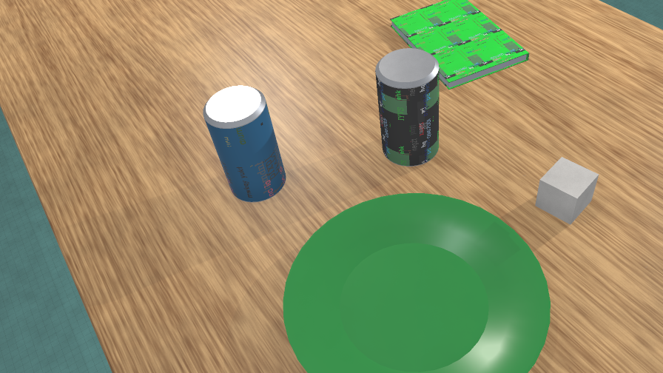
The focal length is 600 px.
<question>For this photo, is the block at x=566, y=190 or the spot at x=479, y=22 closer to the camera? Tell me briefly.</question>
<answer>the block at x=566, y=190</answer>
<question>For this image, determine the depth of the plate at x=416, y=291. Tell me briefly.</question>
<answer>Around 23 inches.</answer>
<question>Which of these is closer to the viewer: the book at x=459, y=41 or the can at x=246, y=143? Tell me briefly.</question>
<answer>Should be the can.</answer>
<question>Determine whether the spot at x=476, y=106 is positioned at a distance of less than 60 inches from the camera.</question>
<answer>Yes</answer>
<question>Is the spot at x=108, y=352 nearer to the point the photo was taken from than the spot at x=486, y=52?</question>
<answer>Yes</answer>
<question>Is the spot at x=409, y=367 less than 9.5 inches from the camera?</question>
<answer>No</answer>
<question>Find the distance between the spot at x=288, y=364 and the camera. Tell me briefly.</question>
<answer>Close to 22 inches.</answer>
